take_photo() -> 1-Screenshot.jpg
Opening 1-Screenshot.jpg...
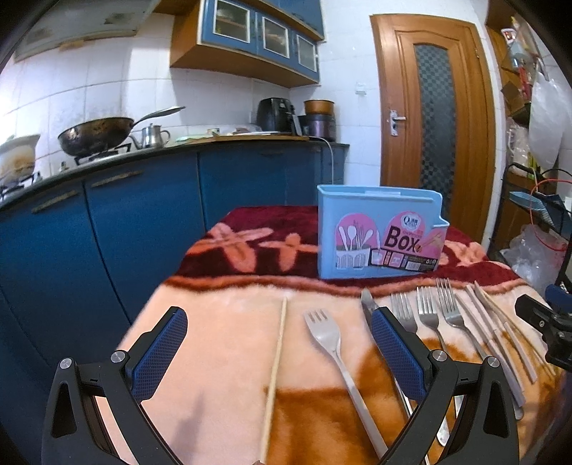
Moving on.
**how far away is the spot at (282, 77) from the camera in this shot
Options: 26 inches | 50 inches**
50 inches

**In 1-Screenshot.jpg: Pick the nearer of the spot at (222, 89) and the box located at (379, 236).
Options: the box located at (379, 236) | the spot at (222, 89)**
the box located at (379, 236)

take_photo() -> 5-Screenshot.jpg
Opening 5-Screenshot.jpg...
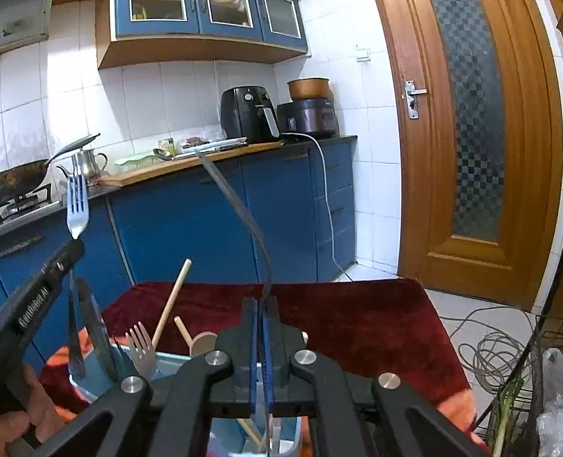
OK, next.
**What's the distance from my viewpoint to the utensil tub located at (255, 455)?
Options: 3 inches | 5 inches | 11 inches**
5 inches

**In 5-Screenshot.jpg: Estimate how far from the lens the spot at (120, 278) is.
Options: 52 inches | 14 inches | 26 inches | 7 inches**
26 inches

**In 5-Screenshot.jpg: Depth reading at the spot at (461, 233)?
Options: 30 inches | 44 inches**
44 inches

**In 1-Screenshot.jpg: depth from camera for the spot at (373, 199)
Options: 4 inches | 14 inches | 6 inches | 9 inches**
9 inches

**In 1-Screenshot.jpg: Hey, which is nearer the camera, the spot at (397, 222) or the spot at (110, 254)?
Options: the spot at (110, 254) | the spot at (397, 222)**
the spot at (397, 222)

